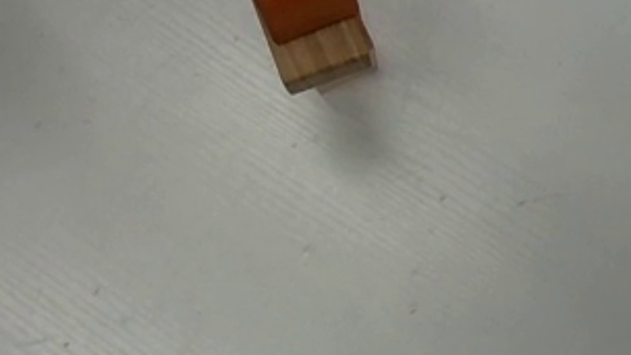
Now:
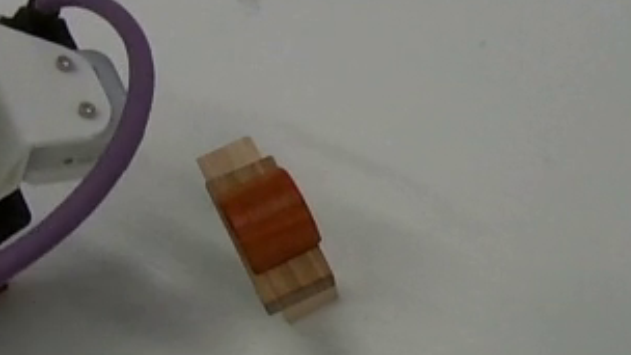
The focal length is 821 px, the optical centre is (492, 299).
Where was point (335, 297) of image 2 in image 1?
[371, 70]
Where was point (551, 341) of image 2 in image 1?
[613, 152]
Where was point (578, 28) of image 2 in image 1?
out of view
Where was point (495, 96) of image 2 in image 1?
out of view
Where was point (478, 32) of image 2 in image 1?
out of view
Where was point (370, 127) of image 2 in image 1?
out of view
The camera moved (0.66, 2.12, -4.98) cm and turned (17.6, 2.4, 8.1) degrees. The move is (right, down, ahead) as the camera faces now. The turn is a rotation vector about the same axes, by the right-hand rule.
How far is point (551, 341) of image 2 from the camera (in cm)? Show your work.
In image 1: (613, 152)
Lens distortion: small
Without the rotation = (613, 152) rotated by (-17.6, -2.4, -8.1) degrees = (573, 393)
Shift in y = 393 - 341 = 52 px
Pixels from centre = 393 - 299 = 94 px
Depth = (focal length * move down - pixels from centre * move ahead) / shift = (821 * 2.12 - 94 * (-4.98)) / 52 = (1740.52 - (-468.12)) / 52 = 2208.64 / 52 = 42.5 cm
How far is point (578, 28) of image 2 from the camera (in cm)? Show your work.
In image 1: out of view, so can't triangulate
Depth by eye ≈ 49.5 cm
